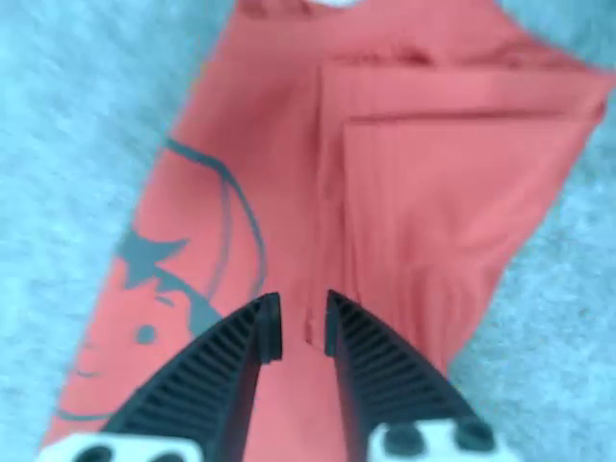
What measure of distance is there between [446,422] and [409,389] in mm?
11

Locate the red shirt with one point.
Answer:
[433,192]

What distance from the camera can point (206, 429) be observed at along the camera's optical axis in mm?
81

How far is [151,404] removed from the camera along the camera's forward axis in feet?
0.283

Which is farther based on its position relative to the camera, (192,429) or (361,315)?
(361,315)

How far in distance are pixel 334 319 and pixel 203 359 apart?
0.125 ft

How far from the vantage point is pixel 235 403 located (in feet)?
0.307

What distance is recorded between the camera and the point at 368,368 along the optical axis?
0.096 metres

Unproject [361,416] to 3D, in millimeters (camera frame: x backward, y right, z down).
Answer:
(-83, 12, 36)

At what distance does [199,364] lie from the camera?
0.327ft

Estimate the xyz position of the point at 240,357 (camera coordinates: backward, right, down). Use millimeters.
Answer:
(-103, -14, 31)

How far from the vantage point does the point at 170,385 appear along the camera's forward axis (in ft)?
0.299

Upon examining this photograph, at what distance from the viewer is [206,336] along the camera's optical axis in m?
0.109

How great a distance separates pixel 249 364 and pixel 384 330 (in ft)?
0.113

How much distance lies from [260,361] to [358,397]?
44 mm

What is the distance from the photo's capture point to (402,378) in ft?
0.303
